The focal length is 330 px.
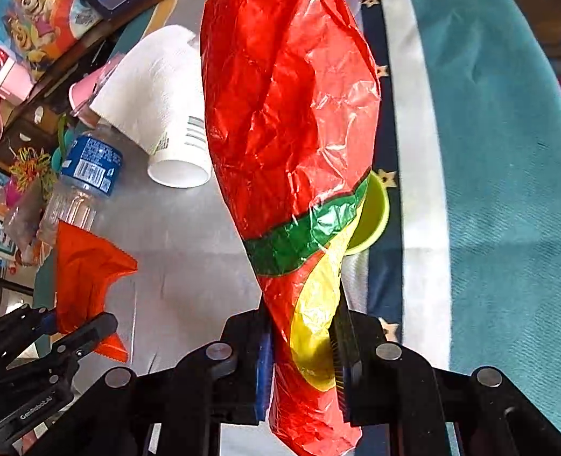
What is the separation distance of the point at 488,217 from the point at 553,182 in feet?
0.161

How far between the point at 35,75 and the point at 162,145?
0.856m

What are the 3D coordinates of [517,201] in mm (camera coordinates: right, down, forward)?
(133, -13, 151)

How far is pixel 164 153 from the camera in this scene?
0.740 feet

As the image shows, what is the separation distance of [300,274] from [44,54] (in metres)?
0.932

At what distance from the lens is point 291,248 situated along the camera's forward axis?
0.267 ft

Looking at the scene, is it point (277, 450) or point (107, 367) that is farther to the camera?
point (107, 367)

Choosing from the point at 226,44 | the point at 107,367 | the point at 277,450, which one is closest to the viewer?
the point at 226,44

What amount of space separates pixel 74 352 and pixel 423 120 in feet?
0.906

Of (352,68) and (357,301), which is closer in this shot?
(352,68)

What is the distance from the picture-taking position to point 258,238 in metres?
0.086

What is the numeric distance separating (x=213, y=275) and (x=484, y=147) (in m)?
0.200

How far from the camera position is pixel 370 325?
3.65 inches

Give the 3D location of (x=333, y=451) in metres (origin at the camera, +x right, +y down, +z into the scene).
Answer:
(0.021, 0.099, 0.120)

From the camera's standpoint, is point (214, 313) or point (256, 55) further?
point (214, 313)

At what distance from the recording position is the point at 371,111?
0.080m

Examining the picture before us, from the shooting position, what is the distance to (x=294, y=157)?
0.250 feet

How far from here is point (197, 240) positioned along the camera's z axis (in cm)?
24.9

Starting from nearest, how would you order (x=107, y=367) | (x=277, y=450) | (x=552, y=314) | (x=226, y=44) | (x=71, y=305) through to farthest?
(x=226, y=44) → (x=552, y=314) → (x=277, y=450) → (x=71, y=305) → (x=107, y=367)

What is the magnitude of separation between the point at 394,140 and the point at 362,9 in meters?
0.148

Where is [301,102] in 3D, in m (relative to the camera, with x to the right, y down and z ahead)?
(0.005, -0.030, 0.074)

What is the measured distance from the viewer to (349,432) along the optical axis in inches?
4.57

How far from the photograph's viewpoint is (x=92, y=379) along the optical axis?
0.264 m
